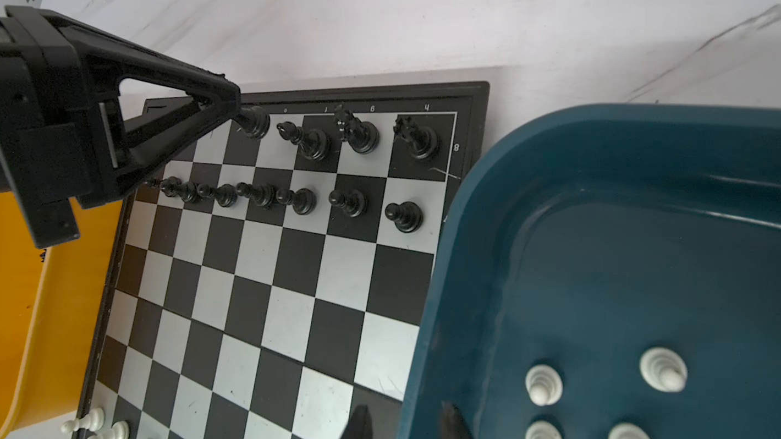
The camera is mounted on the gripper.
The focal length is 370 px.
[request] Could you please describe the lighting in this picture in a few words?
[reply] Fairly bright and even.
[request] how should u move the fingers to reach the blue tray at (688, 154) (side, height, depth)
[centimetres]
[reply] 10.2 cm right / 4.8 cm up / 6.0 cm forward
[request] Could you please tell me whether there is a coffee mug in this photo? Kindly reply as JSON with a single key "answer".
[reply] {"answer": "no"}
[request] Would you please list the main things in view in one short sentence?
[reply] There is a chessboard with black and white chess pieces, a blue tray, a yellow container and a black robotic gripper on a pale marbled surface.
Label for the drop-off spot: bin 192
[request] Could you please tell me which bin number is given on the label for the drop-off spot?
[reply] Bin 192
